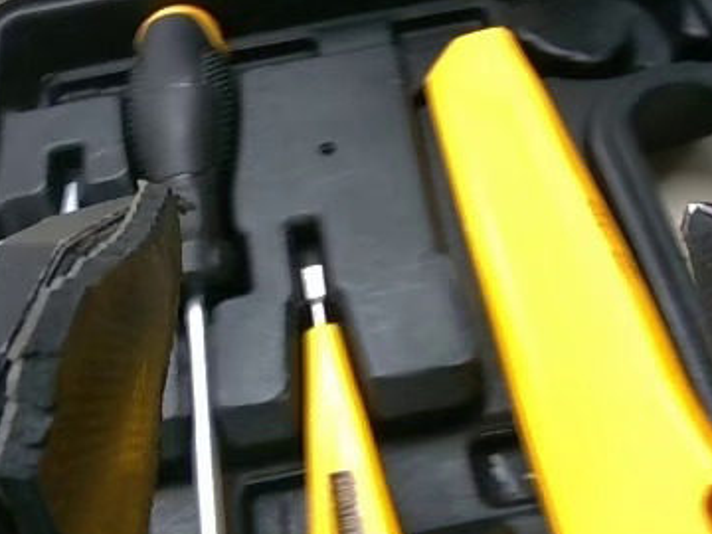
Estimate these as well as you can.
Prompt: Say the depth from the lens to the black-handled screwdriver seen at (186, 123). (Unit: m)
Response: 0.179 m from the camera.

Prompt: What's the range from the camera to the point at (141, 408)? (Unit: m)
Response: Somewhere near 0.080 m.

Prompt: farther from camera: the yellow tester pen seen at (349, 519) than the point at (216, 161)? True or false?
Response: False

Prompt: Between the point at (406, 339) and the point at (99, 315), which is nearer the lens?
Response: The point at (99, 315), by the look of it.

